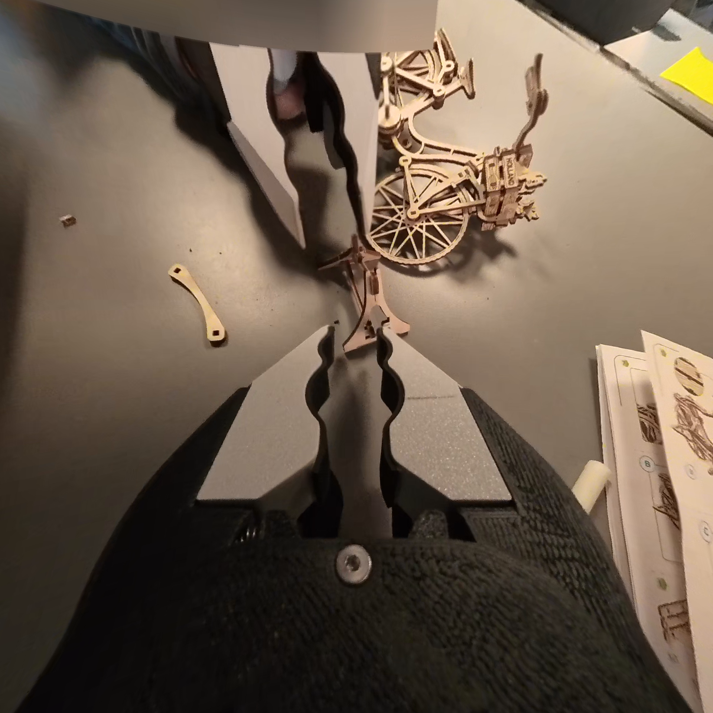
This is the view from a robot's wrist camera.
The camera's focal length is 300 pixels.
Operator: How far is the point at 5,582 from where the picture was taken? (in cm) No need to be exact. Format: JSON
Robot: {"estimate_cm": 12}
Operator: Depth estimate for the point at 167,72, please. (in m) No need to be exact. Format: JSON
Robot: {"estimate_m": 0.21}
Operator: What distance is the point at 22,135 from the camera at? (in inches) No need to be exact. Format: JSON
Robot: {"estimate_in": 8}
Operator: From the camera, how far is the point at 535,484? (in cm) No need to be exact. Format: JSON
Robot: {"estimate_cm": 7}
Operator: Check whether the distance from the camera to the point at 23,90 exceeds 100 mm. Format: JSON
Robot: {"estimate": true}
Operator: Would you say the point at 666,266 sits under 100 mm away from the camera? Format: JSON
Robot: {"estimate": false}
